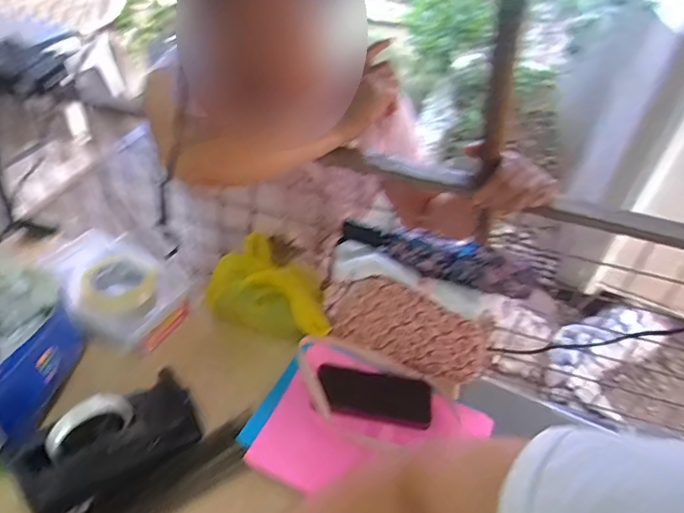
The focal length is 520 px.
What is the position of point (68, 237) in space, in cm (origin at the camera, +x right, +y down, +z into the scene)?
(-54.2, -3.8, 100.7)

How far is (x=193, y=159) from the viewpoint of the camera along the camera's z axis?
122.7 cm

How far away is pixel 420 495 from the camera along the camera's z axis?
0.39 meters

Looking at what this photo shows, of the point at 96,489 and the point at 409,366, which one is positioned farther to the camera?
the point at 409,366

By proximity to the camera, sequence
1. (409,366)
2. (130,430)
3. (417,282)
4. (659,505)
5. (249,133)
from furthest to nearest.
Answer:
(249,133) → (409,366) → (417,282) → (130,430) → (659,505)

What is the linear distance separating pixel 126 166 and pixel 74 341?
1.030 feet

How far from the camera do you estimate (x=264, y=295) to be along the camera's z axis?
794 mm

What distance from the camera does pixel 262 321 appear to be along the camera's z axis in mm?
816

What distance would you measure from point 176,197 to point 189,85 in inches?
14.65

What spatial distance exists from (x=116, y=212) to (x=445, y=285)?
591 mm

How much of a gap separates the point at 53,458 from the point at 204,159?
31.95 inches

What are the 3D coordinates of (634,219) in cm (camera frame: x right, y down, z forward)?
(38.2, -4.8, 70.0)

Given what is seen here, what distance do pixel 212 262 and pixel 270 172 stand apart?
0.33 metres

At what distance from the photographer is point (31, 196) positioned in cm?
97.8

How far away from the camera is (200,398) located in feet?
2.44

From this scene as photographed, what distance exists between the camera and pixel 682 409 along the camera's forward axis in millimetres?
905

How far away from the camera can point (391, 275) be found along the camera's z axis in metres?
0.73

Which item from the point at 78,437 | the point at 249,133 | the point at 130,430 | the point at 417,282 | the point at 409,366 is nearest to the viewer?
the point at 78,437

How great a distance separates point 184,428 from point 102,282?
0.32 metres

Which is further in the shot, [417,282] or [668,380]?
[668,380]

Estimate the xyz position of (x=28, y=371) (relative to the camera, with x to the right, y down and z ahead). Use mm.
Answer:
(-393, 144, 635)

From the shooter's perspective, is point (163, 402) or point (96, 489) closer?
point (96, 489)

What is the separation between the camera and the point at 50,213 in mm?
991
